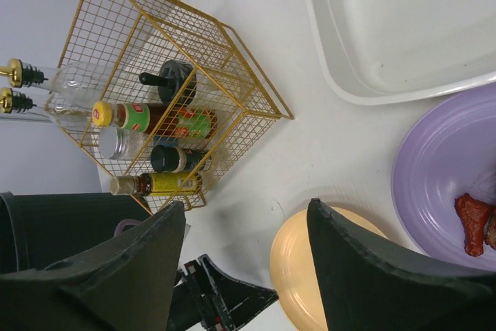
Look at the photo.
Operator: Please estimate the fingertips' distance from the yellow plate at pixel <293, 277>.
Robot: 34.4cm
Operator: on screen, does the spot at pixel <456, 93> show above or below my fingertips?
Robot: above
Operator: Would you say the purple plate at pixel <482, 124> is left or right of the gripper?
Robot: right
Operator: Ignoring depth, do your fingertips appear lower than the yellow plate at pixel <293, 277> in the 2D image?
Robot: no
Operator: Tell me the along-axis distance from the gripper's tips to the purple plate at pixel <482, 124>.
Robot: 13.9cm
